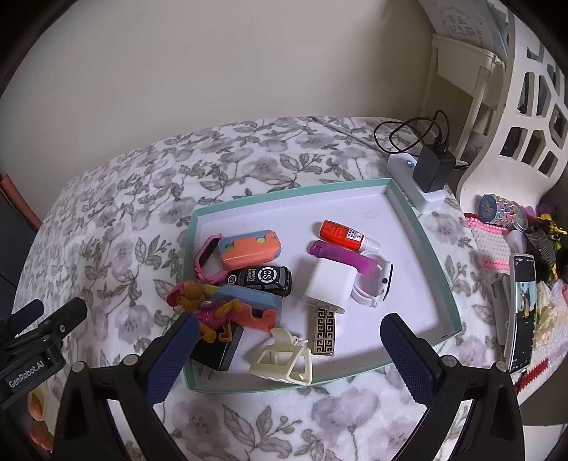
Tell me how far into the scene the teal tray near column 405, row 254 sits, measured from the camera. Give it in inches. About 10.0 in
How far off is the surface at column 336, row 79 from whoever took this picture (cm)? About 40.5 cm
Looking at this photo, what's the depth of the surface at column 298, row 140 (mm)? About 400 mm
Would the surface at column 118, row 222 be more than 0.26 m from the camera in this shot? Yes
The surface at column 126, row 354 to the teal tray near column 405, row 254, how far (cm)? About 39.7 cm
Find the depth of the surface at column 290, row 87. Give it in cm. About 42.5 cm
